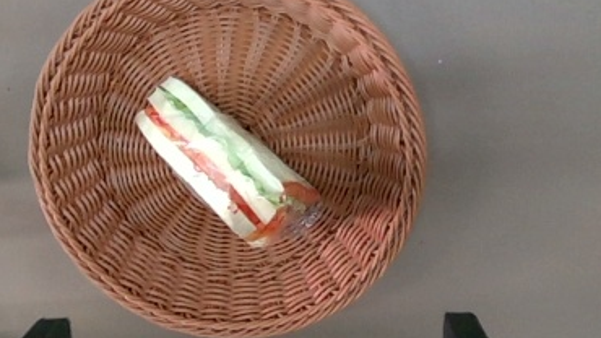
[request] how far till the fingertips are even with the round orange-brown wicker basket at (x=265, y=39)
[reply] 13.5in
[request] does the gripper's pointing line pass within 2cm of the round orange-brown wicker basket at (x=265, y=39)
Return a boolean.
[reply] false
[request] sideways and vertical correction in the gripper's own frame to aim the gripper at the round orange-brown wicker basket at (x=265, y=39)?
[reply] left: 0.5in; up: 1.5in
